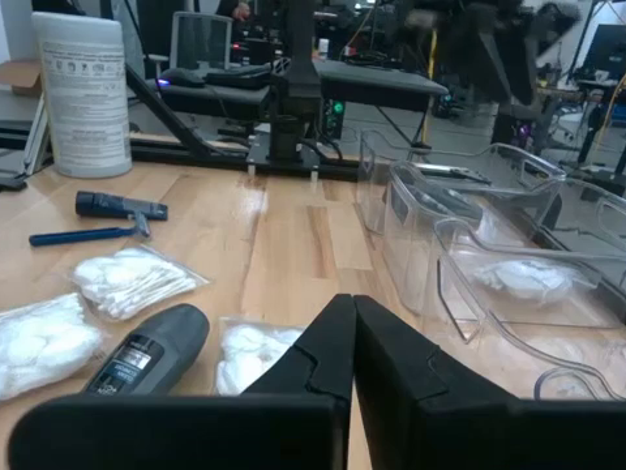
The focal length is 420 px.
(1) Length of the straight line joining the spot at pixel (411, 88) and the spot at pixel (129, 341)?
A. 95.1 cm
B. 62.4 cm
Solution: A.
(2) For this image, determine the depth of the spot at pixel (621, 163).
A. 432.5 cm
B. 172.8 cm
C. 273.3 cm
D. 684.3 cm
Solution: A.
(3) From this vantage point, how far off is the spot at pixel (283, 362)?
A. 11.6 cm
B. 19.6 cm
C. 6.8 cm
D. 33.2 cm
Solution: C.
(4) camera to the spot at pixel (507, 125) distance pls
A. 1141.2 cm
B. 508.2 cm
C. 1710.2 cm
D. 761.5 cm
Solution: B.
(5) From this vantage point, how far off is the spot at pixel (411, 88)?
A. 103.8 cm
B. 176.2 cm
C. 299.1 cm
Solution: A.
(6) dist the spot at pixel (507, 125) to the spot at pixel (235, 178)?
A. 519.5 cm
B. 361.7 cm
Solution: A.
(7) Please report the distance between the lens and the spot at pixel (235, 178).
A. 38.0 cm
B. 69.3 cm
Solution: B.
